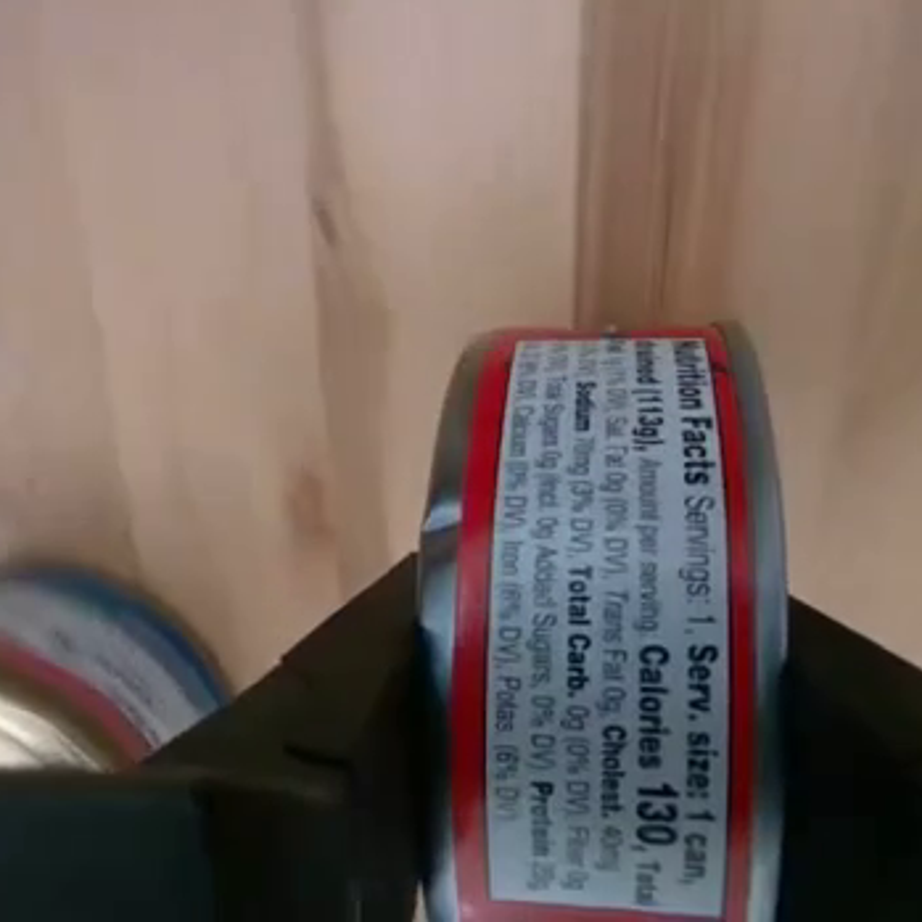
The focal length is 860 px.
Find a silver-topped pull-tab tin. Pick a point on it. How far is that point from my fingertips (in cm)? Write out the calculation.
Where the fingertips would meet: at (559, 605), depth ≈ 11.0 cm
Silver-topped pull-tab tin: at (606, 595), depth ≈ 7.8 cm
Forward = object depth − fingertip depth = 7.8 − 11.0 = -3.2 cm
Right of the fingertips ≈ 0.1 cm
Down from the fingertips ≈ -0.6 cm
Total distance = √(forward² + right² + down²) = √((-3.2)² + 0.1² + (-0.6)²) = 3.3 cm
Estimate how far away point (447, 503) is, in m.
0.084
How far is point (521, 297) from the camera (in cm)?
14.9
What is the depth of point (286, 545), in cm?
17.9
